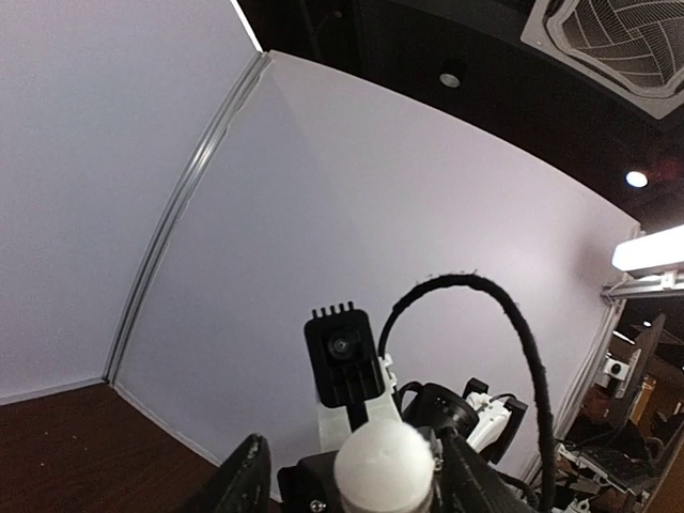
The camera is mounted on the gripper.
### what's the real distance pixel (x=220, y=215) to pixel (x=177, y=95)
around 296 millimetres

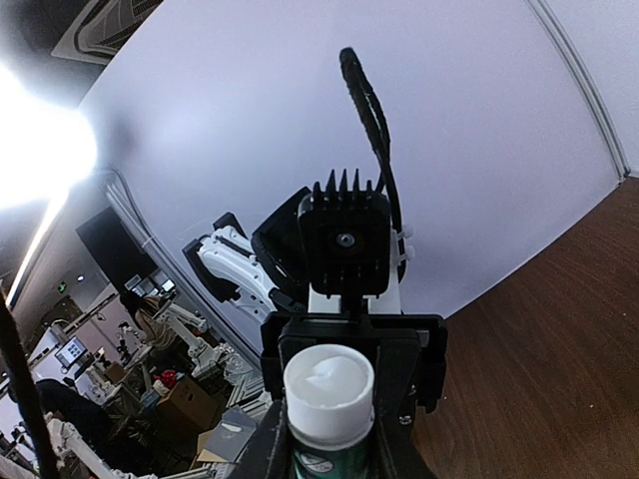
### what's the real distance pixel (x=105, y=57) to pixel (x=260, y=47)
around 2204 millimetres

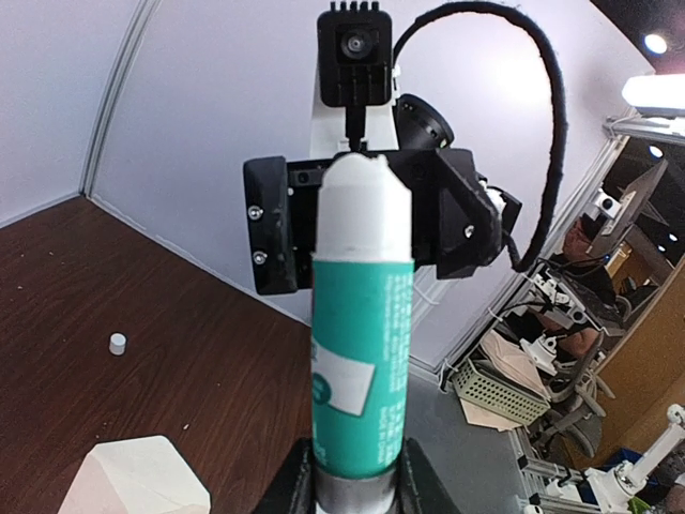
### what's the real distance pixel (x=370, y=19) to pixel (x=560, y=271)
around 687 millimetres

